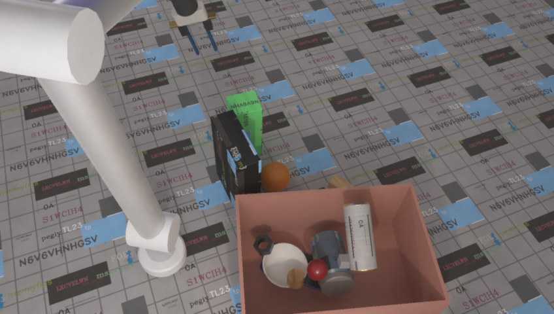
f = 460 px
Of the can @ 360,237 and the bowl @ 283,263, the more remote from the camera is the bowl.
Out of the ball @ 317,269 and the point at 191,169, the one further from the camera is the point at 191,169.
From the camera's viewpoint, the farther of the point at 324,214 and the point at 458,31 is the point at 458,31.
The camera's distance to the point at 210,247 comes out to 107.5 centimetres.
